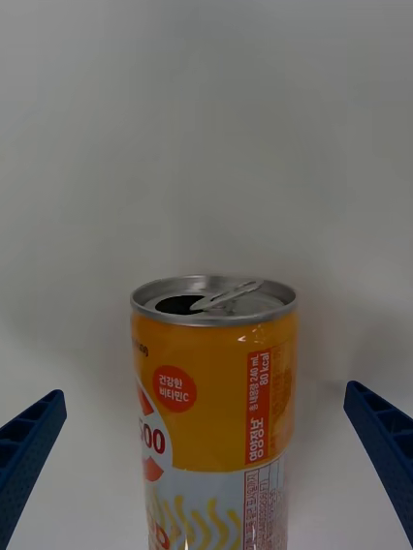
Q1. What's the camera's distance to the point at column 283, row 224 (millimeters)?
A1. 136 millimeters.

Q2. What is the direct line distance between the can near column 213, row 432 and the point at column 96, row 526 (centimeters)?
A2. 13.7 centimeters.

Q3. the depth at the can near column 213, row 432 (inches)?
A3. 4.0 inches.

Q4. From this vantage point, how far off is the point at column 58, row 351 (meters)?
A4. 0.172 meters.

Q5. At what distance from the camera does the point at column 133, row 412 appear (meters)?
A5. 0.169 meters.

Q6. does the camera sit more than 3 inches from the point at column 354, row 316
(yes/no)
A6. Yes.

